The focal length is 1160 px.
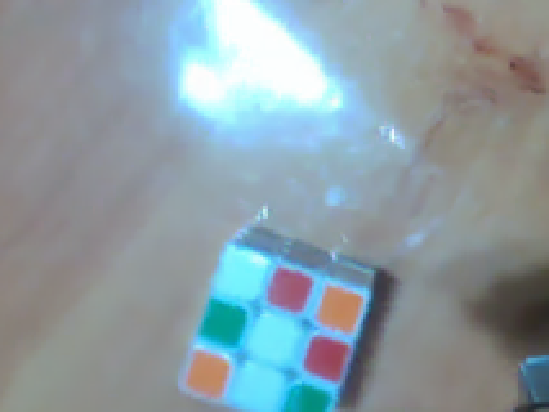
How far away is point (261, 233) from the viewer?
463mm

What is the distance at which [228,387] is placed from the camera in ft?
1.389

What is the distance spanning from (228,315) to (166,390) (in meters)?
0.077

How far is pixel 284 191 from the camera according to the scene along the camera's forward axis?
1.542ft

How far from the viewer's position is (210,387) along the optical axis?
1.392 feet

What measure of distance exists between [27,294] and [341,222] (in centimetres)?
12.9

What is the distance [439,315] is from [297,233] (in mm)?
66

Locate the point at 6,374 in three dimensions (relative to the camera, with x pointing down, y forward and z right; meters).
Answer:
(0.067, 0.490, -0.106)

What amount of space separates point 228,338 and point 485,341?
0.110m

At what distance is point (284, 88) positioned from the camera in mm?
466

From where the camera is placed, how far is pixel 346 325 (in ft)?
1.365

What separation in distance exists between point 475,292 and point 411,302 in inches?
1.03

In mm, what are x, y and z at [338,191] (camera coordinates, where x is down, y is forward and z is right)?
(-6, 467, 26)

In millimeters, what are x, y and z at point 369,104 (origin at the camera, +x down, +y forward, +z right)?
(-41, 462, 38)

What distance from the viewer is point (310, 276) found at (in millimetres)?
416

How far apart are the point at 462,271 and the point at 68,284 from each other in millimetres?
158

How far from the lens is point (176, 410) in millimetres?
483

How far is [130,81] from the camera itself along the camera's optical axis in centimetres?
47.3
